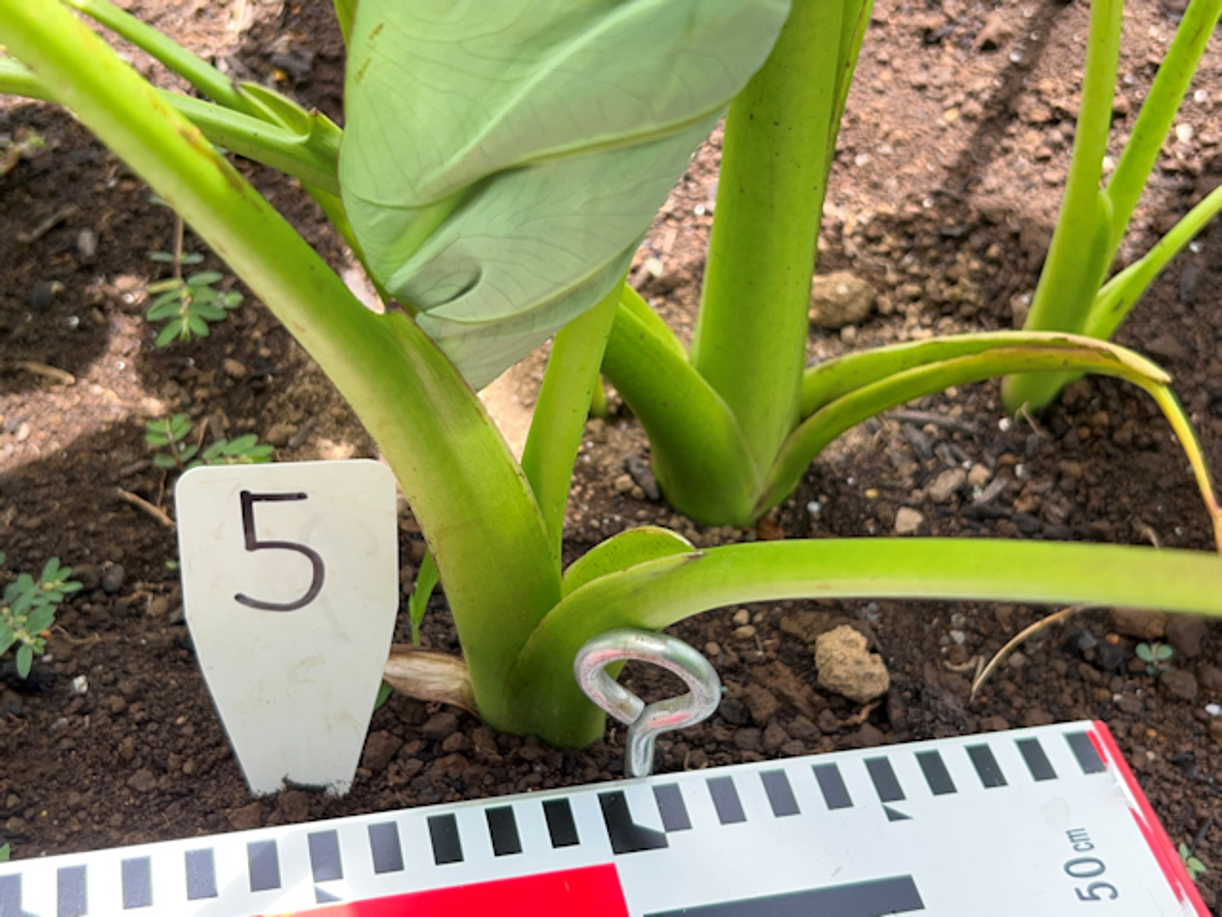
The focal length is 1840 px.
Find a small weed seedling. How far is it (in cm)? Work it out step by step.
Position in the image: (186, 295)
Opposite edges: (163, 201), (193, 337)
Size in pixels = sqrt((193 - 163)^2 + (337 - 201)^2) = 139 px
Actual size: about 3.2 cm
Depth = focal length * actual size / size in pixels = 1840 * 3.2 / 139 = 42.4 cm
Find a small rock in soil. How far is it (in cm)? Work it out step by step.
Position in the image: (850, 665)
Opposite edges: (821, 637), (879, 696)
Size in pixels = sqrt((879 - 821)^2 + (696 - 637)^2) = 83 px
Actual size: about 1.8 cm
Depth = focal length * actual size / size in pixels = 1840 * 1.8 / 83 = 39.9 cm
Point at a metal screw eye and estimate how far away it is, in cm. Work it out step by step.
Position in the image: (632, 703)
Opposite edges: (587, 642), (694, 725)
Size in pixels = sqrt((694 - 587)^2 + (725 - 642)^2) = 135 px
Actual size: about 2.3 cm
Depth = focal length * actual size / size in pixels = 1840 * 2.3 / 135 = 31.3 cm
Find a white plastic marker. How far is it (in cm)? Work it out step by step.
Position in the image: (291, 610)
Opposite edges: (283, 465), (302, 782)
Size in pixels = sqrt((302 - 283)^2 + (782 - 465)^2) = 318 px
Actual size: about 5.6 cm
Depth = focal length * actual size / size in pixels = 1840 * 5.6 / 318 = 32.4 cm
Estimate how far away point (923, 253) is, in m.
0.499
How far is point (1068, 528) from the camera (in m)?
0.441
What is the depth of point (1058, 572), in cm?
25.7
